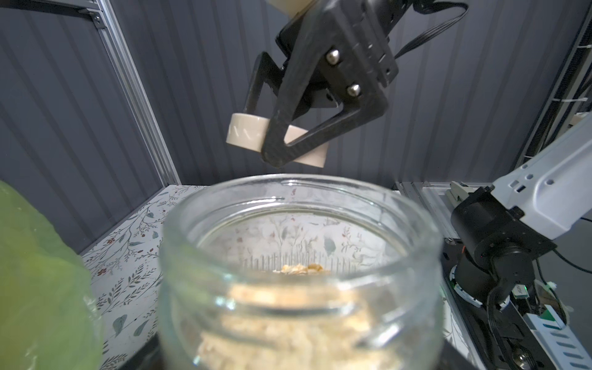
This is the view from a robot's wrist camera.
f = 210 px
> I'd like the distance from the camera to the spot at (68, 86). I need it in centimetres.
44.8 centimetres
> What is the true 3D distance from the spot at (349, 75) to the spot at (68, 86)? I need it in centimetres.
64.0 centimetres
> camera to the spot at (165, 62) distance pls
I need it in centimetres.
53.7 centimetres
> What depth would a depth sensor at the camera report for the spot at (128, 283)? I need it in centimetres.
37.7 centimetres
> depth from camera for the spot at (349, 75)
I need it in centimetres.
10.6 centimetres
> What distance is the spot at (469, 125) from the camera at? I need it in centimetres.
49.5 centimetres
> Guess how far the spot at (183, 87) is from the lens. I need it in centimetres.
56.1 centimetres
